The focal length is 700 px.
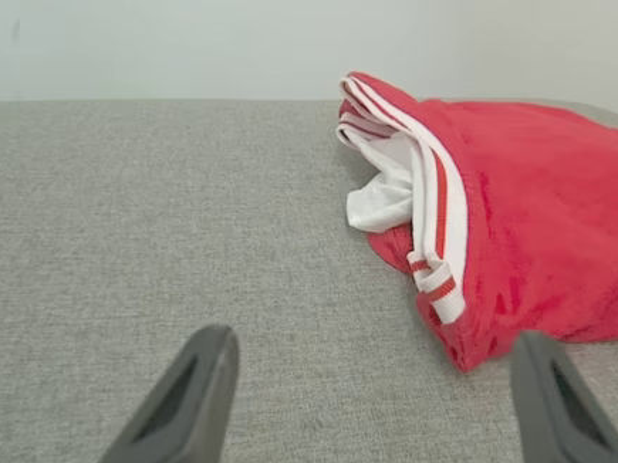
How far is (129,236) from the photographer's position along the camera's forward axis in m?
0.287

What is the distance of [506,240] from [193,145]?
7.18 inches

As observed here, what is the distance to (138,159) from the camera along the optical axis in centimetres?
35.1

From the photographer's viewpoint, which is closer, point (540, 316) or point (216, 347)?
point (216, 347)

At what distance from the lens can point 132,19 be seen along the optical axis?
595 millimetres

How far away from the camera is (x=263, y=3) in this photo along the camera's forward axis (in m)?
0.598

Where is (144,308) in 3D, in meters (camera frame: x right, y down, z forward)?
(-0.057, 0.027, 0.249)

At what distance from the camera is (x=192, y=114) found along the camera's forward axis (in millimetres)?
412

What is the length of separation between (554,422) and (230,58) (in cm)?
57.2

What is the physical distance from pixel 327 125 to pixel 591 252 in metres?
0.190

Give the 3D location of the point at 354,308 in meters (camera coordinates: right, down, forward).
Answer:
(0.017, 0.028, 0.253)

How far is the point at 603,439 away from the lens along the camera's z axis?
82 mm

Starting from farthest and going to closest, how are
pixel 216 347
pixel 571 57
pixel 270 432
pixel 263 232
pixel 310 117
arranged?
pixel 571 57
pixel 310 117
pixel 263 232
pixel 270 432
pixel 216 347

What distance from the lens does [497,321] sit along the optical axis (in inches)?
8.77

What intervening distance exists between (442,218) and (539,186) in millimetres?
52

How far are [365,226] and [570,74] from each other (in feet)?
1.540

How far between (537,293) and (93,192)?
0.642 feet

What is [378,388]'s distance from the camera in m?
0.223

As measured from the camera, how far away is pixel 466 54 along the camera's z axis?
64.1cm

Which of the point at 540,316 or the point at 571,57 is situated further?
the point at 571,57

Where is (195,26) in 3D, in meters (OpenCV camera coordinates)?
(-0.094, -0.171, 0.602)

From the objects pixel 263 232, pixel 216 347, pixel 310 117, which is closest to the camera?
pixel 216 347

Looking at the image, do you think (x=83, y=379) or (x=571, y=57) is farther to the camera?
(x=571, y=57)
